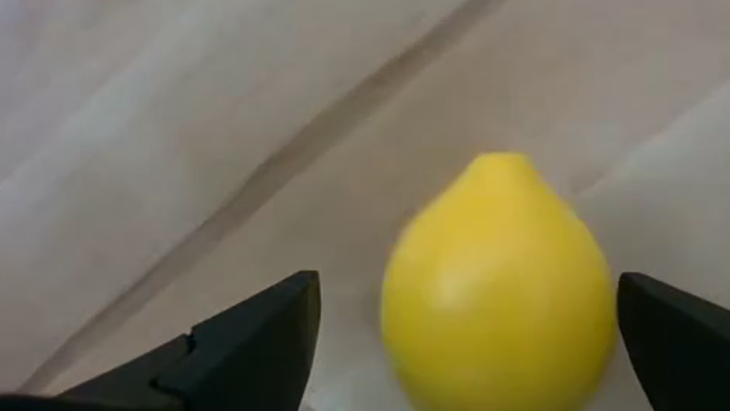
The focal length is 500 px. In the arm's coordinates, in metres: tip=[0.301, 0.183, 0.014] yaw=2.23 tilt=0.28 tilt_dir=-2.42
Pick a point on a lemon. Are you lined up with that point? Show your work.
Lemon: at (497, 308)
Going straight down, the gripper lands at: (472, 293)
Gap right in the image ≈ 0.003 m
Gap up in the image ≈ 0.002 m
Image right, in the arm's axes = (cos(yaw), sin(yaw)) = (cos(2.23), sin(2.23)) = (-0.612, 0.790)
Image up, in the arm's axes = (-sin(yaw), cos(yaw)) = (-0.790, -0.612)
Move = gap right * image right + gap up * image up = 0.003 * (-0.612, 0.790) + 0.002 * (-0.790, -0.612) = (-0.003, 0.001) m
New position = tip + move = (0.301, 0.183) + (-0.003, 0.001) = (0.298, 0.184) m
Distance to move = sqrt((-0.003)^2 + 0.001^2) = 0.003 m
Lined up (within 0.02 m)? 0.003 < 0.02, so yes
